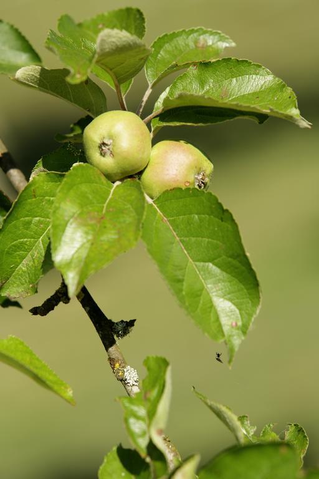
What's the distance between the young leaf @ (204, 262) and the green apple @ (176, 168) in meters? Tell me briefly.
Measured point to point, the young leaf @ (204, 262) and the green apple @ (176, 168) are 0.067 m apart.
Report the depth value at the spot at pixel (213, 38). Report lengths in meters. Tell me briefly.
In this image, the depth of the spot at pixel (213, 38) is roughly 0.596 m.
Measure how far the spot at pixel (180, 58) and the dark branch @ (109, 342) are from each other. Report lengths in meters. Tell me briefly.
The 3D distance between the spot at pixel (180, 58) and the dark branch @ (109, 342) comes to 0.184 m.
